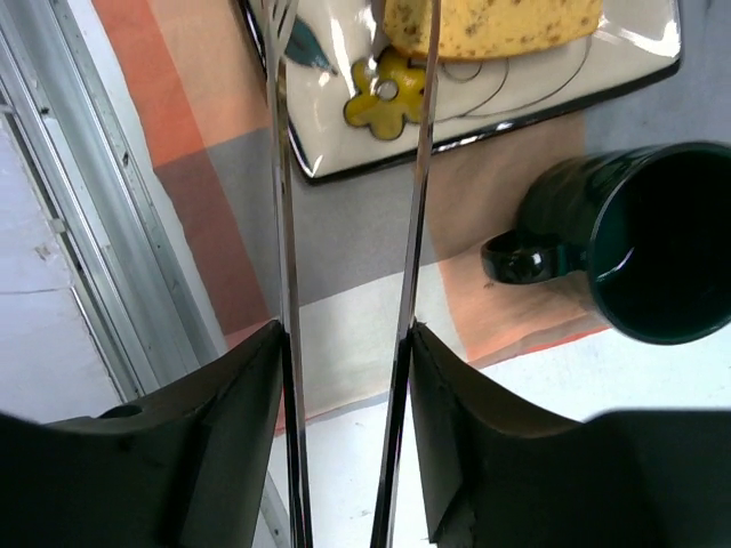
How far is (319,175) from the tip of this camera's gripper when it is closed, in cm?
11.2

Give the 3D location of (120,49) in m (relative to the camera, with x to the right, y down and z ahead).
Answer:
(-0.125, -0.118, 0.225)

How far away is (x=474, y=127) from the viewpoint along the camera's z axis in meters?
0.24

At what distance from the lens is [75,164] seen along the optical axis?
0.780 feet

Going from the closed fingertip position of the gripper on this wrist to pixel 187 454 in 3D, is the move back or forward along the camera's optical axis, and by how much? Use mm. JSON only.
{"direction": "back", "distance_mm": 81}

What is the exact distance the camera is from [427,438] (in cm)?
10.7

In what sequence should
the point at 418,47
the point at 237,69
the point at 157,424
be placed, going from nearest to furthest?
the point at 157,424, the point at 418,47, the point at 237,69

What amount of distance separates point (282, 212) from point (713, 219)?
213mm

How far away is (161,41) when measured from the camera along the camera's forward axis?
0.23 metres

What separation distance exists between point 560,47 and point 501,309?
0.485 feet

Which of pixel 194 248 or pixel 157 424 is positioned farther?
pixel 194 248

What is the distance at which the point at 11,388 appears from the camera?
0.26 metres

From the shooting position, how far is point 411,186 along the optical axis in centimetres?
25.2

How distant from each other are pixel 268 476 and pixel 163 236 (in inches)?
6.59

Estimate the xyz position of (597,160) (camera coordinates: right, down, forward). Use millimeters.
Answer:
(113, -59, 217)

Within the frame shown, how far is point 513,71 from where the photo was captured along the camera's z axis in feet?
0.77

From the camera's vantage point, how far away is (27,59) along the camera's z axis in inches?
8.85

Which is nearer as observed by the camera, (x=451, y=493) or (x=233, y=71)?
(x=451, y=493)

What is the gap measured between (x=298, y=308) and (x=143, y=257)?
0.09 meters

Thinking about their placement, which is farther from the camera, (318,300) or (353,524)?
(353,524)

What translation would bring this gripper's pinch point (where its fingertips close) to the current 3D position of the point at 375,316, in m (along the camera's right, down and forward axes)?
(0.012, 0.005, 0.121)

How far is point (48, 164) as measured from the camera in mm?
236

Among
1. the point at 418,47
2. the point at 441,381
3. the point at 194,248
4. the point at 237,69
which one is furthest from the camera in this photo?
the point at 194,248

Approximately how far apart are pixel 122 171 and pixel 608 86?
0.26 meters

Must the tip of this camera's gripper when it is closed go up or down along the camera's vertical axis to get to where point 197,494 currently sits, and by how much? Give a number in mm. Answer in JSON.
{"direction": "down", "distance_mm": 18}

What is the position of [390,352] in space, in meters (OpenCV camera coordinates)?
(0.015, 0.044, 0.277)

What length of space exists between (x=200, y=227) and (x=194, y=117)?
59 mm
